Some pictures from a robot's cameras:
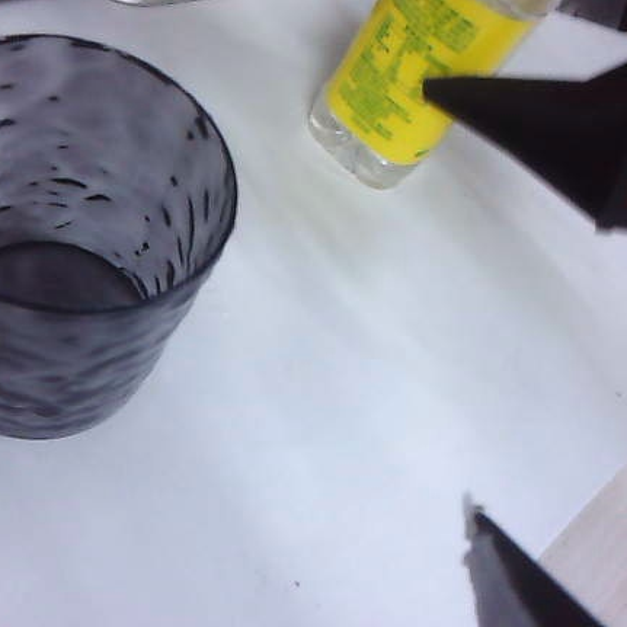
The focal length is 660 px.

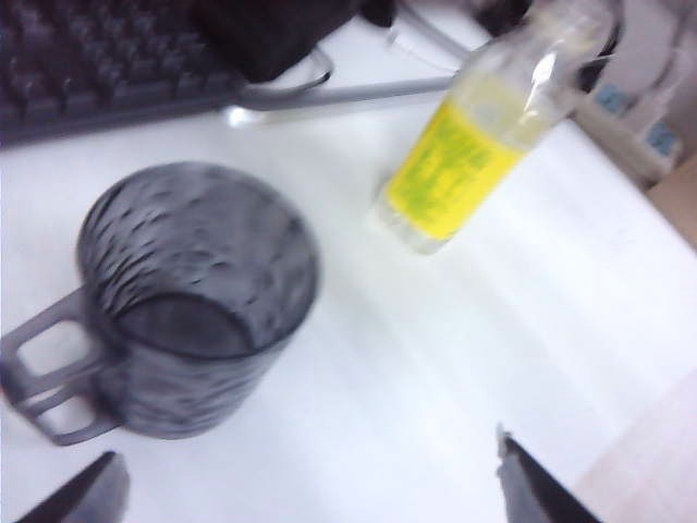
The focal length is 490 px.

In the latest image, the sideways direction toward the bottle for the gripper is right.
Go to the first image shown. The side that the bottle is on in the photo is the right.
